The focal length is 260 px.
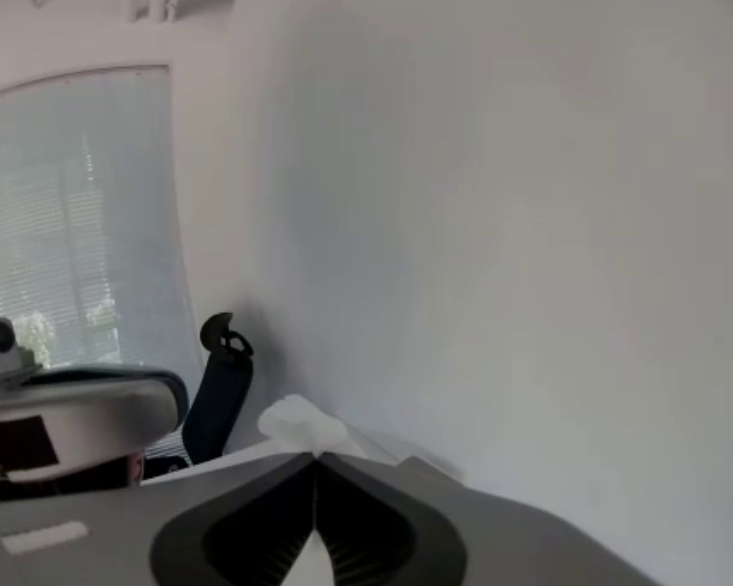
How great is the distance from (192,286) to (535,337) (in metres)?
1.236

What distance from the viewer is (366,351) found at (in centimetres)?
54.7

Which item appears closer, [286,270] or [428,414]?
[428,414]

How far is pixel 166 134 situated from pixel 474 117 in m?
1.334

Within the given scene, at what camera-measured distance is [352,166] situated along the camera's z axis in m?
0.498

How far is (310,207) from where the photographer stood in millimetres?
637

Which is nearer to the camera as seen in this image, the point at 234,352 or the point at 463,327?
the point at 463,327

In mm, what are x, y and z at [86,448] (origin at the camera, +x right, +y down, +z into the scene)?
(-104, 57, 51)

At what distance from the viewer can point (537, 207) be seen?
0.274m

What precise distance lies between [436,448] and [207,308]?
1108 millimetres

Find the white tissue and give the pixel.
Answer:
[303, 422]

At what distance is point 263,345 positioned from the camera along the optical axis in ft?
3.569

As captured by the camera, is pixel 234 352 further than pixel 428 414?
Yes

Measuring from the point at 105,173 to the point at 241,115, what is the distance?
0.669 metres

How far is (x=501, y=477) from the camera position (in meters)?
0.327

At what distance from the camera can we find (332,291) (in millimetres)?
616

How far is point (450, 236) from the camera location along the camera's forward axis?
1.210ft

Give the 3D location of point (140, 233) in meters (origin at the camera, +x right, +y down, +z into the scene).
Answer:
(-0.973, -0.302, 0.877)
